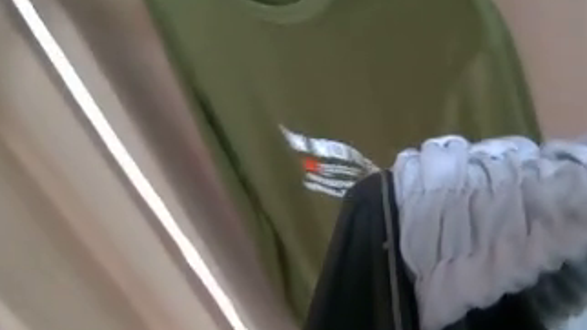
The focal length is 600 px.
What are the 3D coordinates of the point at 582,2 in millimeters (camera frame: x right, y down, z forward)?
(360, -204, 725)

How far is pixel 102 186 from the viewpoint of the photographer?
73.2cm

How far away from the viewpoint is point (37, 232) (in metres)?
0.762

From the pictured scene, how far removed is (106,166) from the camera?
71.5 centimetres

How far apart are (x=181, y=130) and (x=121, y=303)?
0.298 m

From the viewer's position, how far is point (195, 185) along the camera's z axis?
0.740 m

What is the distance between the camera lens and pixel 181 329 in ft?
2.883

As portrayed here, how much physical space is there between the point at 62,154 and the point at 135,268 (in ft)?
0.621

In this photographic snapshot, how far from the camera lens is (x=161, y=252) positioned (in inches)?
30.89

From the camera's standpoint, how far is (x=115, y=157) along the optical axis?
0.710m

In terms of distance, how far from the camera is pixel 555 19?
2.404 ft

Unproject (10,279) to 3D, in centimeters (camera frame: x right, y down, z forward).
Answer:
(-35.1, 14.4, 76.3)

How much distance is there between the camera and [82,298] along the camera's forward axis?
0.819 meters

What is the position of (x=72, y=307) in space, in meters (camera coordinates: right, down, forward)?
(-0.296, 0.192, 0.813)
